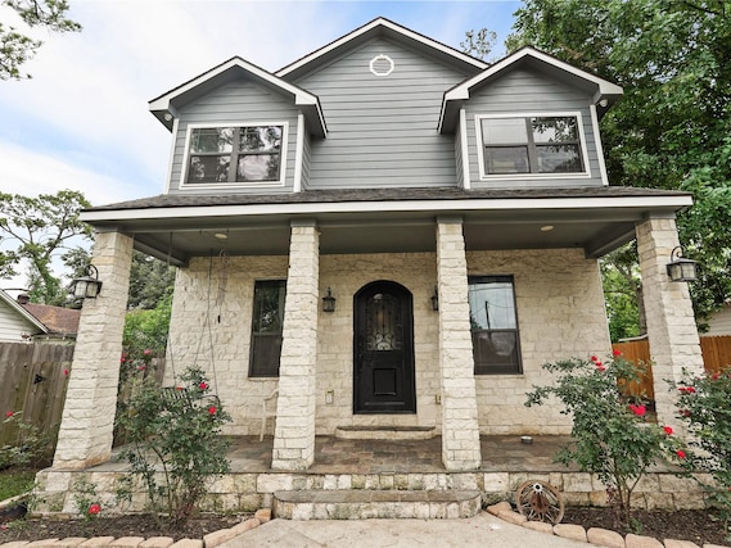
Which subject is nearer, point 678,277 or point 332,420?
point 678,277

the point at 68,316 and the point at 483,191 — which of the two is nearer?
the point at 483,191

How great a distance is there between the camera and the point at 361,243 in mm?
5413

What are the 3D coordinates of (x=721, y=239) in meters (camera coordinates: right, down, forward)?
(6.21, -0.61, 5.35)

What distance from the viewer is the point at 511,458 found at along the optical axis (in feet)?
12.9

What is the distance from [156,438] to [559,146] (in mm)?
6700

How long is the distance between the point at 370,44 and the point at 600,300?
638 cm

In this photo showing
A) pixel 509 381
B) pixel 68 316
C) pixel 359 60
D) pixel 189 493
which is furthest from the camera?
pixel 68 316

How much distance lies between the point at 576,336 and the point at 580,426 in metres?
2.83

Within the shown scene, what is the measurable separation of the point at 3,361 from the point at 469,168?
7.12 metres

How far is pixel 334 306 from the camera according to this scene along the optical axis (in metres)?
5.77

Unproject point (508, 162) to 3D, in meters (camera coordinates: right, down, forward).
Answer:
(2.33, -1.81, 5.17)

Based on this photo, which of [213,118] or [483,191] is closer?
[483,191]

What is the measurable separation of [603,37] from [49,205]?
2505 centimetres

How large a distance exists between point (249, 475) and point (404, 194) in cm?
390

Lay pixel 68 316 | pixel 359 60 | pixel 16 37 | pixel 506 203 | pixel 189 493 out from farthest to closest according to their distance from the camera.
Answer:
pixel 68 316 > pixel 16 37 > pixel 359 60 > pixel 506 203 > pixel 189 493

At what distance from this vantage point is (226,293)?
6.06m

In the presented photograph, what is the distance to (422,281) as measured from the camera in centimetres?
571

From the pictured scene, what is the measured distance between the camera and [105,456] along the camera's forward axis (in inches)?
166

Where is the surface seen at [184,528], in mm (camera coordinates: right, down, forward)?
(-1725, 2440, 3239)

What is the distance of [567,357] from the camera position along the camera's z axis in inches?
206

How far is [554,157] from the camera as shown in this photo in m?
5.12

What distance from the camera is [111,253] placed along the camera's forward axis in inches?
178
